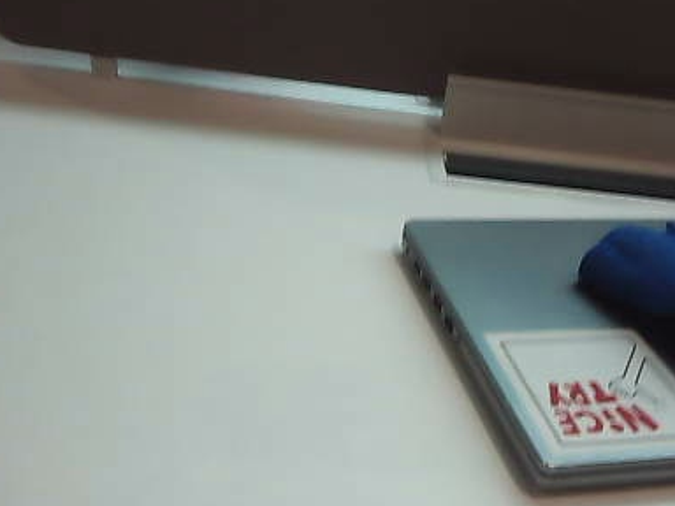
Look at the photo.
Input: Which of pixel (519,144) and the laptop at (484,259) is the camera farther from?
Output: pixel (519,144)
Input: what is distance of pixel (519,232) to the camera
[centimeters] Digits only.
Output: 54.4
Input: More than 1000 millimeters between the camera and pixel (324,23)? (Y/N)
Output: N.
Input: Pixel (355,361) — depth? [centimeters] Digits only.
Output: 43.1
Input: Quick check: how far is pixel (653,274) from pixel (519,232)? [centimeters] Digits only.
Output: 11.4
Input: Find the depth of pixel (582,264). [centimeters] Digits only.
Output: 48.2
